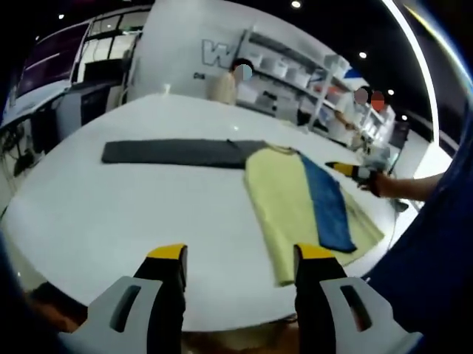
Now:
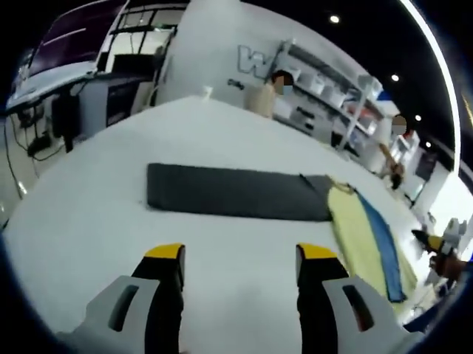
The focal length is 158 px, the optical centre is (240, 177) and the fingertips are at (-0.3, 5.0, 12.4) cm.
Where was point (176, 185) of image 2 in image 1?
[122, 151]
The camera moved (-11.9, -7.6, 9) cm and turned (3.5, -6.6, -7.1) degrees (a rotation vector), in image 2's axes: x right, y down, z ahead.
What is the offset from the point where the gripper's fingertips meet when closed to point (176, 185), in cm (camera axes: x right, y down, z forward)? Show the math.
Match in image 1: (122, 151)
Lens distortion: too large to triangulate
Depth: about 19.9 cm
Right of the camera: about -8.5 cm
Down from the camera: about 1.1 cm
Offset = (right, down, depth) - fingertips = (-8.5, 1.1, 19.9) - (-0.3, 5.0, 12.4) = (-8.2, -3.9, 7.5) cm
Between the fingers? no
